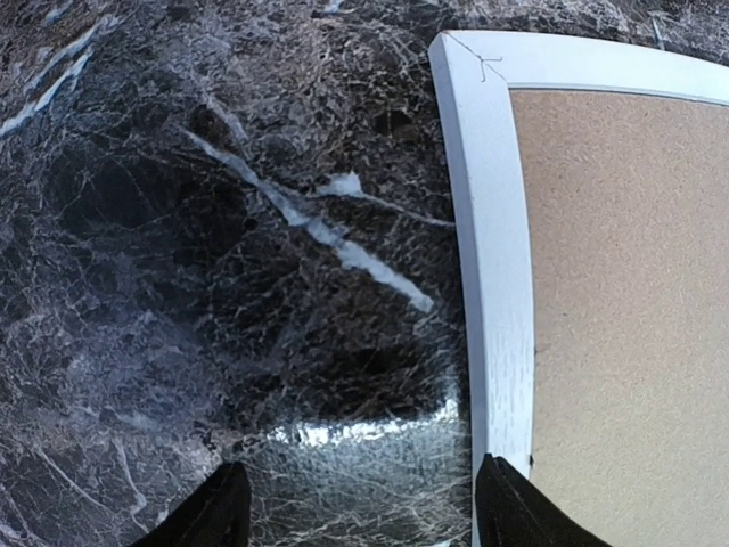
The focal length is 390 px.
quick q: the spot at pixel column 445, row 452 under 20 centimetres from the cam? Yep.
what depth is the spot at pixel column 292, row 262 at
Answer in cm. 10.5
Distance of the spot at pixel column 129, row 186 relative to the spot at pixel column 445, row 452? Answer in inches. 5.1
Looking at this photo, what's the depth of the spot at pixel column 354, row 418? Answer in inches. 4.5
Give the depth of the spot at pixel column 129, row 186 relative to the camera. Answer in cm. 9.8
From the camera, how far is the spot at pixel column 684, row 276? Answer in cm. 10.9
